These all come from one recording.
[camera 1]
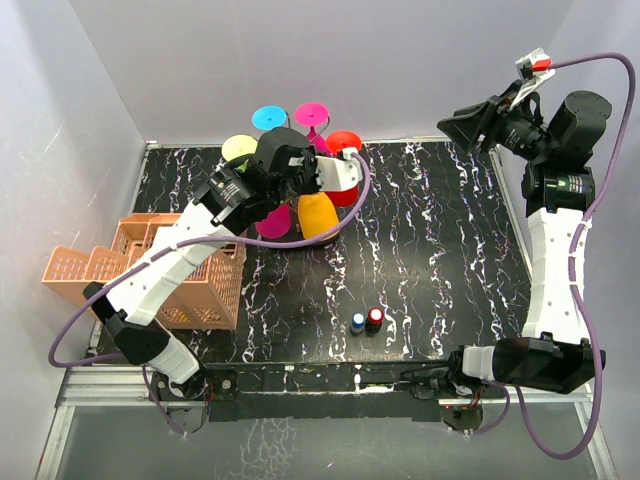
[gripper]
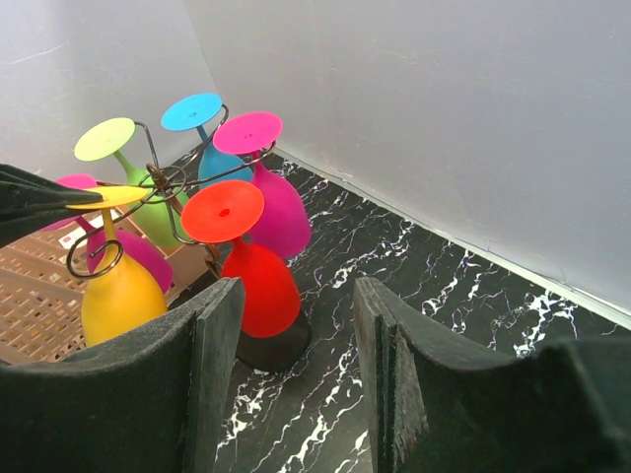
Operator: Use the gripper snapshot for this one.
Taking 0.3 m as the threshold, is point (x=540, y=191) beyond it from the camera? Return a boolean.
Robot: true
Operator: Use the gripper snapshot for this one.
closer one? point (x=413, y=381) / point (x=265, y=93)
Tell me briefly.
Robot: That would be point (x=413, y=381).
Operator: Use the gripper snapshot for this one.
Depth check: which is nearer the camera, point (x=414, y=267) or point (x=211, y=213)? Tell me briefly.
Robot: Closer: point (x=211, y=213)
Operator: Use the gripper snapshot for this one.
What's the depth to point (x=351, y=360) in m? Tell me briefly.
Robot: Somewhere near 0.588 m.
